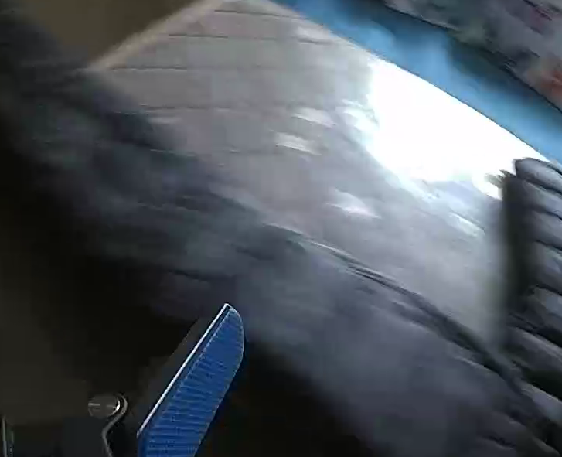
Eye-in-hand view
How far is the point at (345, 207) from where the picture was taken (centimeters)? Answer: about 40.4 cm
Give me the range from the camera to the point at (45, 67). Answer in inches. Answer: about 8.8 in
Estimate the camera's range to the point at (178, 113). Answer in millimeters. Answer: about 404 mm
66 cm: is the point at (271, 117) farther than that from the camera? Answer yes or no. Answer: no
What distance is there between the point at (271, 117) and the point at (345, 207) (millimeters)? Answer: about 113 mm
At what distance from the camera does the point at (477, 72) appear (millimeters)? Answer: about 1566 mm
